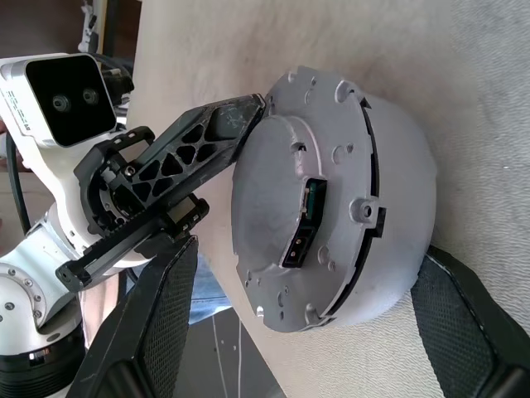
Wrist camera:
> Jaw opening for the squat silver motor housing at (332,133)? Give it in millimetres. No need to be exact. Just the number.
70
> camera to the squat silver motor housing at (332,133) distance pls
Give it in millimetres. No need to be exact. Just the number.
89
